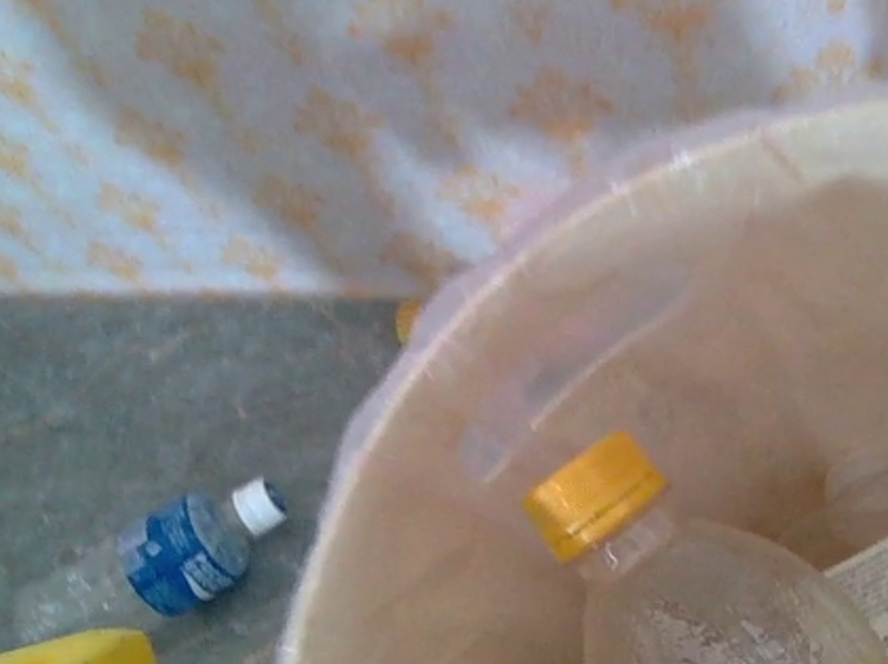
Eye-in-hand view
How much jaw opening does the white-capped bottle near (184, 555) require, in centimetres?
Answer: about 5.9 centimetres
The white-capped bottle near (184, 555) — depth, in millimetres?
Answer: about 482 millimetres
